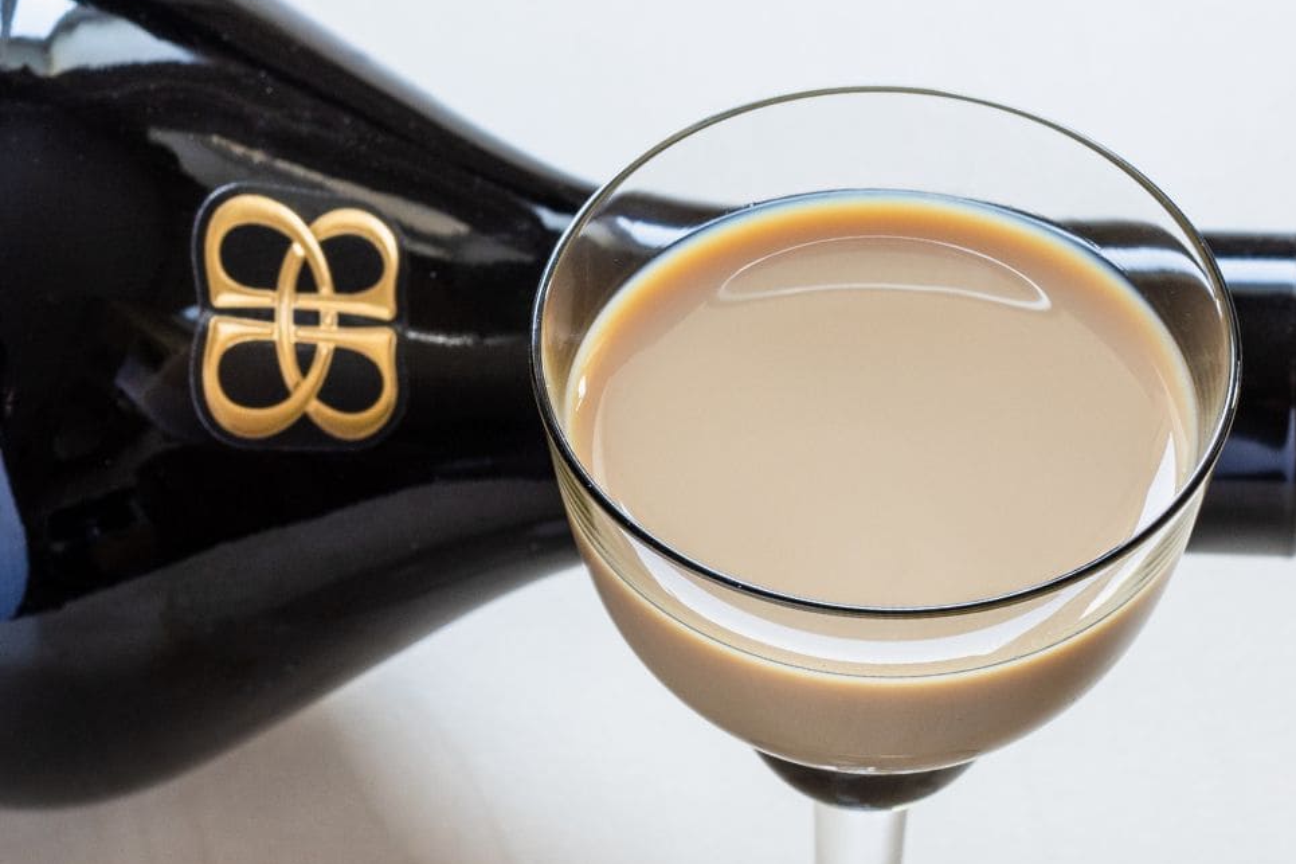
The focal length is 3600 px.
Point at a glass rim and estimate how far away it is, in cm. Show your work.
Position in the image: (856, 608)
Edges: (532, 347), (1238, 390)
Span in the image = √((1238 - 532)² + (390 - 347)²) = 707 px
Actual span ≈ 5.9 cm
Depth = focal length · actual span / span in the image = 3600 · 5.9 / 707 = 30.0 cm
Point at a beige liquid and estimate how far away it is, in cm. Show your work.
Position in the image: (877, 469)
Edges: (582, 460), (1182, 474)
Span in the image = √((1182 - 582)² + (474 - 460)²) = 600 px
Actual span ≈ 5.3 cm
Depth = focal length · actual span / span in the image = 3600 · 5.3 / 600 = 31.8 cm
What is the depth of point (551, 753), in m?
0.388
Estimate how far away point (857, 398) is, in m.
0.324
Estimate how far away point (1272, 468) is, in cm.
34.2
